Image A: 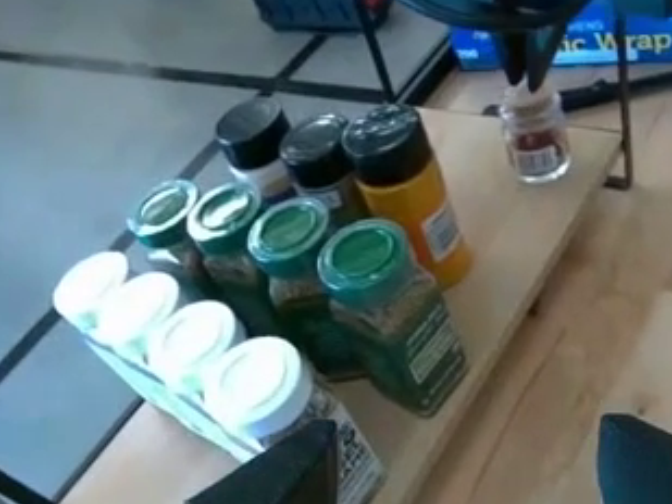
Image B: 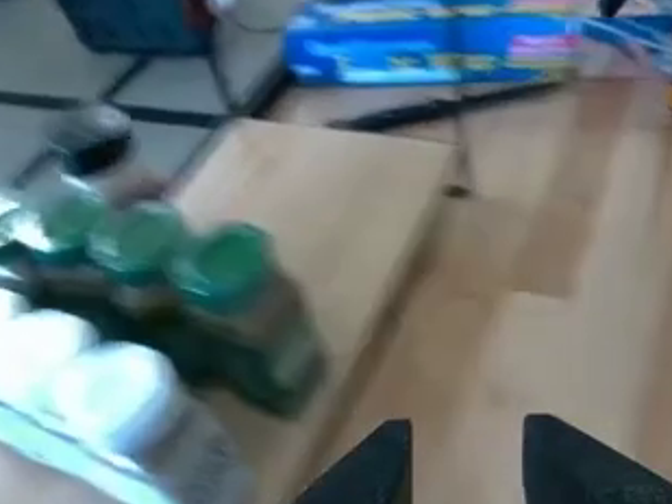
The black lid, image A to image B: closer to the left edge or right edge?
Left edge

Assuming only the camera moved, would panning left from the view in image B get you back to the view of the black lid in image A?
Yes

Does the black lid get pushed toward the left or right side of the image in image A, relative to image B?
Right

